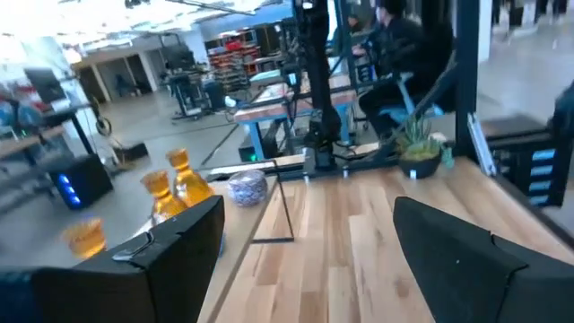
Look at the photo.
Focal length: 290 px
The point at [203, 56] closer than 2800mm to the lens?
Nope
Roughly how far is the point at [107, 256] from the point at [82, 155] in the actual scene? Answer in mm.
3908mm
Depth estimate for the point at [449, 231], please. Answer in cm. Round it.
8cm
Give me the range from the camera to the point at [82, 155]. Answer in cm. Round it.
323cm
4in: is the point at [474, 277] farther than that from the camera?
Nope
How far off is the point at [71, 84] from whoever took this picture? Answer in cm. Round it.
355cm
